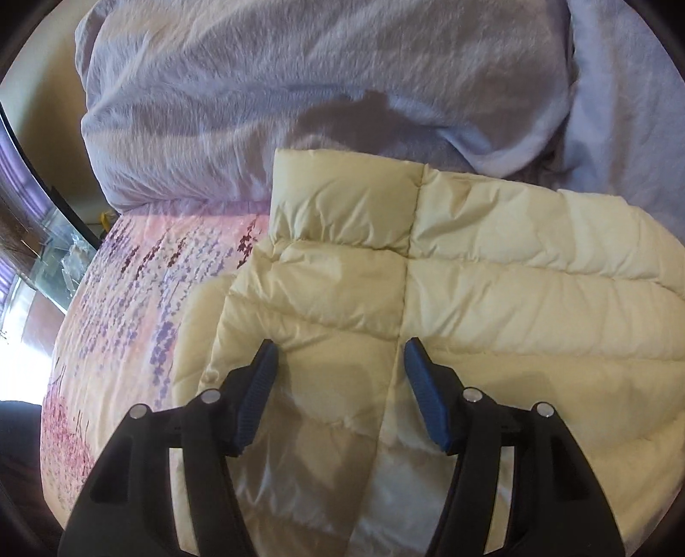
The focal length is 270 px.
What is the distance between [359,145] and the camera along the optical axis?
0.181 metres

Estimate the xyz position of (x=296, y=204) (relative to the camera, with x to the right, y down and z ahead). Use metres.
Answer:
(-0.025, -0.040, 0.138)

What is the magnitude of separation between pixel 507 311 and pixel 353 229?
0.295 feet

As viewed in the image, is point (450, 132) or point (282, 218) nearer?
point (282, 218)

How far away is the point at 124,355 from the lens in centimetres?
17.5

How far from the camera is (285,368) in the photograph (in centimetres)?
11.4

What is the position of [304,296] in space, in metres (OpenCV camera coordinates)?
(-0.019, 0.009, 0.129)

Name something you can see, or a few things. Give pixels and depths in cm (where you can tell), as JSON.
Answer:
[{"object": "cream quilted puffer jacket", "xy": [494, 275]}, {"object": "pink floral bedsheet", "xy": [128, 300], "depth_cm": 20.5}, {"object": "crumpled lavender duvet", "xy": [300, 94], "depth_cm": 15.4}]

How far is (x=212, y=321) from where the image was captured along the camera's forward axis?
0.134m

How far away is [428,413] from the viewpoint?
7.8 cm

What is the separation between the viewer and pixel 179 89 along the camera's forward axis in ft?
0.486

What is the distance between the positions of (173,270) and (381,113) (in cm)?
22.7

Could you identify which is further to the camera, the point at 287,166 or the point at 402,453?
the point at 287,166

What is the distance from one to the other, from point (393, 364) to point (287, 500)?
7.8 cm

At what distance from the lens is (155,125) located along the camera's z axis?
6.89 inches

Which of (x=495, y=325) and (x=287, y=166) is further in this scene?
(x=287, y=166)

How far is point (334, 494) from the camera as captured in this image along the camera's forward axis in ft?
0.264

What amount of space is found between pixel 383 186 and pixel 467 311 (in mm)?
74
